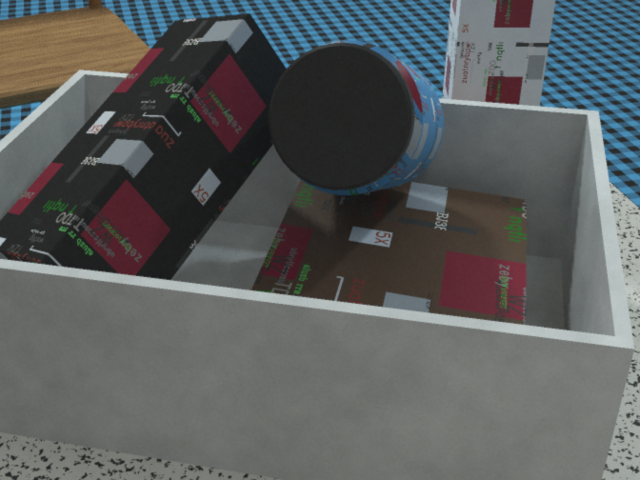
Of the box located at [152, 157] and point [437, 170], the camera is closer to the box located at [152, 157].
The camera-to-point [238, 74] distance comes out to 54.1 centimeters.
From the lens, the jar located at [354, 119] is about 48.8 centimeters away.
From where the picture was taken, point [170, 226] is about 51.9 centimeters away.
